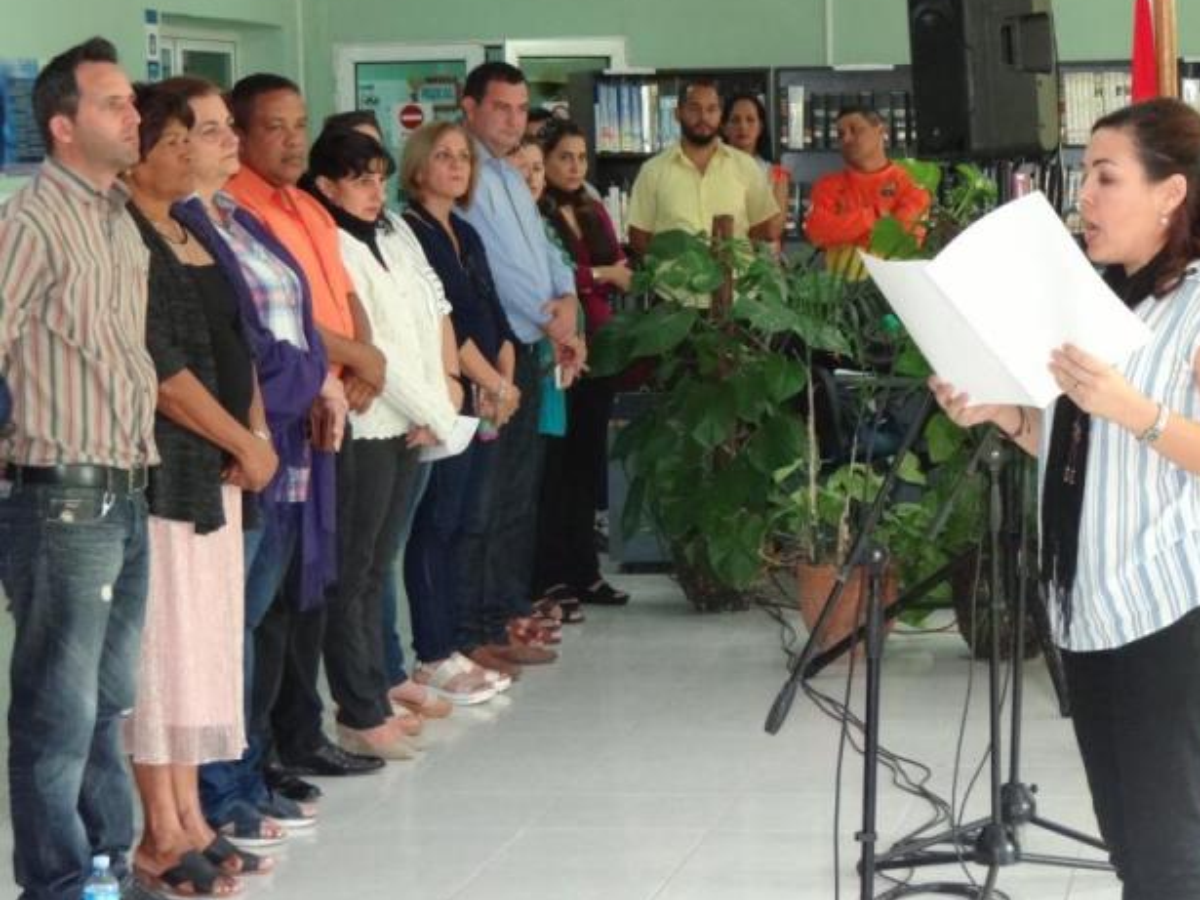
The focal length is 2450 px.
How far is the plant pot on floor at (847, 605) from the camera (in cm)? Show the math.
Edges: (795, 586), (900, 586)
True size ~ 30.3 cm
Apparent size = 900 - 795 = 105 px
Depth = focal length * true size / apparent size = 2450 * 30.3 / 105 = 707.0 cm
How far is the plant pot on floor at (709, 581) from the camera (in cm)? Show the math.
Edges: (673, 553), (740, 611)
True size ~ 28.9 cm
Apparent size = sqrt((740 - 673)**2 + (611 - 553)**2) = 89 px
Depth = focal length * true size / apparent size = 2450 * 28.9 / 89 = 795.6 cm
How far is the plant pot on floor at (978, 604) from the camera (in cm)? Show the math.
Edges: (956, 563), (1036, 656)
True size ~ 34.7 cm
Apparent size = sqrt((1036 - 956)**2 + (656 - 563)**2) = 123 px
Depth = focal length * true size / apparent size = 2450 * 34.7 / 123 = 691.2 cm
